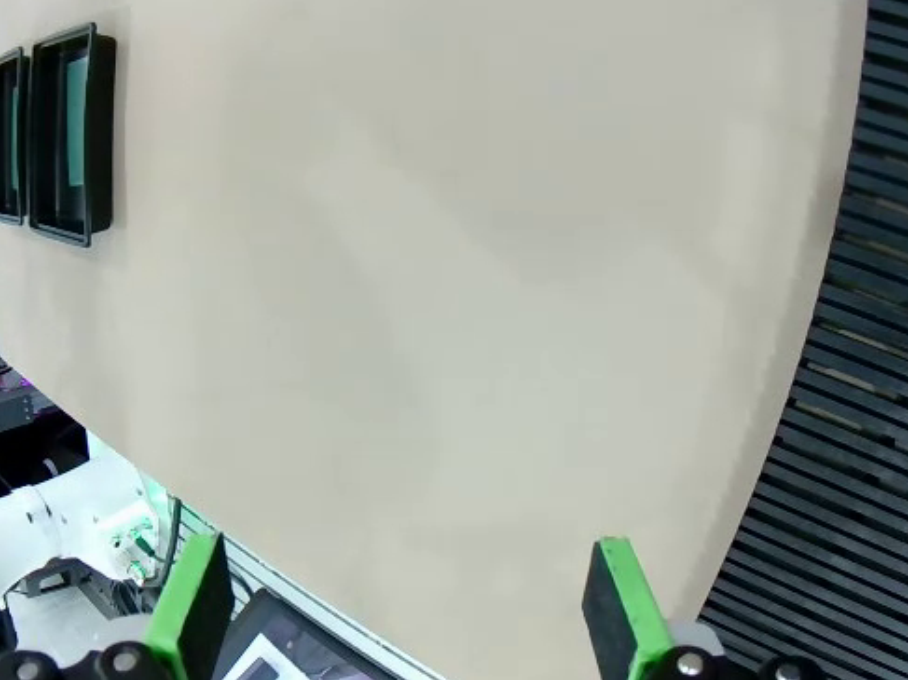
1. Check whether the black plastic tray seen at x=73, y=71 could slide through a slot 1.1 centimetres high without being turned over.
No
